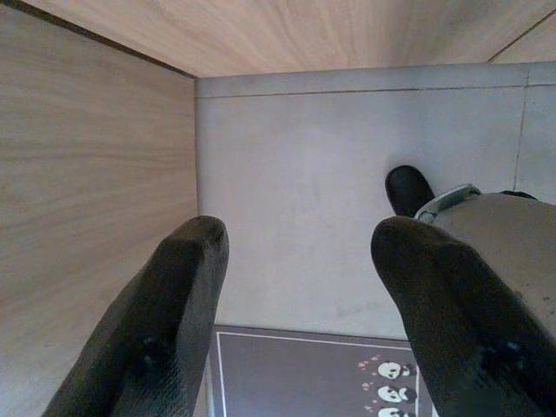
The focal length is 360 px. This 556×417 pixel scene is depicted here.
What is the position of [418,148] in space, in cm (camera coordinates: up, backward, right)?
(10.9, -62.4, 25.1)

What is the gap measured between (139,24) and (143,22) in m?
0.011

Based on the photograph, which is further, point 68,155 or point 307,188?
point 307,188

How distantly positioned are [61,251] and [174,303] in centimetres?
40.6

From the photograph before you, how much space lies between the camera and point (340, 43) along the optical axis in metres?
0.454

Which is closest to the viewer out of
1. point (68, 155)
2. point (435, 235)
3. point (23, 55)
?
point (435, 235)

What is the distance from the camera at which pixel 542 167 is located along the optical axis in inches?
23.13

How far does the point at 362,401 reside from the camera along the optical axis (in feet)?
2.442

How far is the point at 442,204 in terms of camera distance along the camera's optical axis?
285 mm

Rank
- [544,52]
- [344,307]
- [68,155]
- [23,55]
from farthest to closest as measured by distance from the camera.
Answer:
[344,307]
[544,52]
[68,155]
[23,55]

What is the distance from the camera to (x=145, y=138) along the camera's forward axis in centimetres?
53.0

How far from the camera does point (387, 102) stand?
2.041ft

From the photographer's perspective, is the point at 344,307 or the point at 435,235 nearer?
the point at 435,235

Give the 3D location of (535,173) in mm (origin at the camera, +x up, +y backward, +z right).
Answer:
(61, -591, 441)

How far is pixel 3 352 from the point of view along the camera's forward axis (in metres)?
0.338

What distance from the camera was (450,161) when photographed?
0.616 m

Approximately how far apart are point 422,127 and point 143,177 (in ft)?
1.572

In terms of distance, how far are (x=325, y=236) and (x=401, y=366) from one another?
31.1cm

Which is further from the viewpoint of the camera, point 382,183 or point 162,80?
point 382,183

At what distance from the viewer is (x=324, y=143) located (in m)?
0.663

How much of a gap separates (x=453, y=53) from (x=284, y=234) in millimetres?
426

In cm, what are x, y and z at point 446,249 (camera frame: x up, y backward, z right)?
(-0.9, -7.4, 3.6)

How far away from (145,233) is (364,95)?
0.445m
